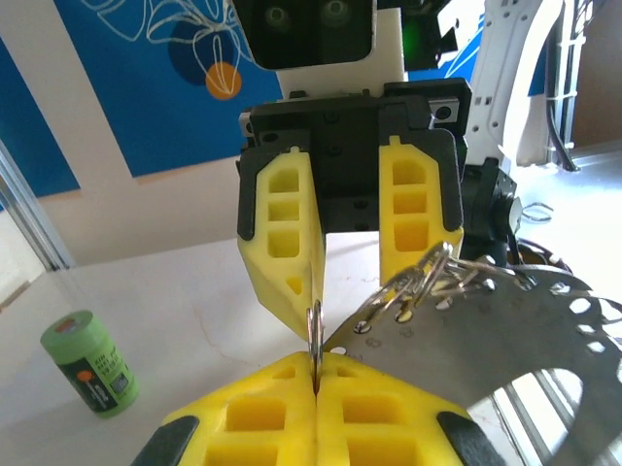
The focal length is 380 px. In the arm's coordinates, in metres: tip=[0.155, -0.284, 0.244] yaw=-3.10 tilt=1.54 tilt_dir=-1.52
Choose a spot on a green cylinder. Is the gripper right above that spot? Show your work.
Green cylinder: at (79, 344)
Going straight down, the gripper lands: below the picture
Gap right in the picture ≈ -0.258 m
Gap up in the picture ≈ 0.198 m
Picture right, in the arm's axes = (cos(yaw), sin(yaw)) = (cos(-3.10), sin(-3.10)) = (-0.999, -0.042)
Picture up, in the arm's axes = (-sin(yaw), cos(yaw)) = (0.042, -0.999)
Move = gap right * picture right + gap up * picture up = -0.258 * (-0.999, -0.042) + 0.198 * (0.042, -0.999) = (0.266, -0.187) m
New position = tip + move = (0.155, -0.284) + (0.266, -0.187) = (0.421, -0.471) m
Distance to move = sqrt(0.266^2 + (-0.187)^2) = 0.325 m
Lined up (within 0.02 m)? 0.325 >= 0.02, so no
